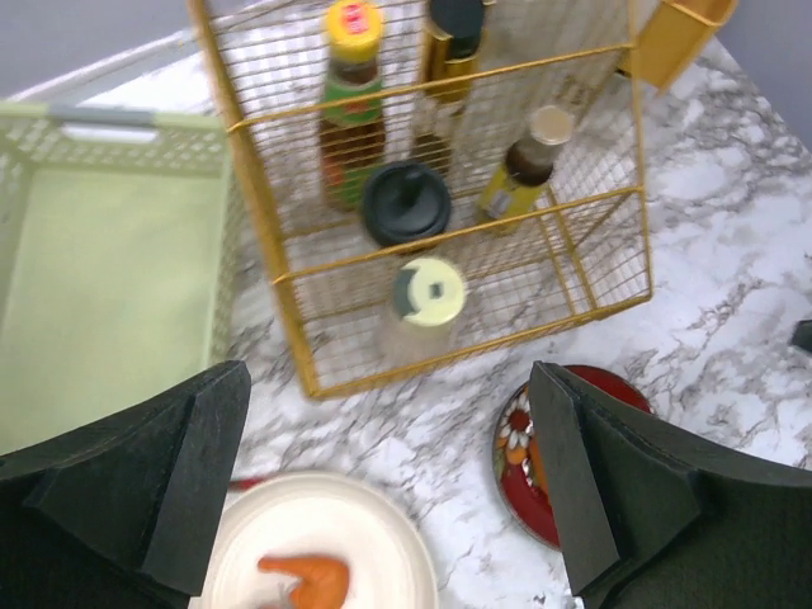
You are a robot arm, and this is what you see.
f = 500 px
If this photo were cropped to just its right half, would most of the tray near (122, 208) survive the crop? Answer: no
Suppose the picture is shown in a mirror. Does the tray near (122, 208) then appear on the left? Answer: no
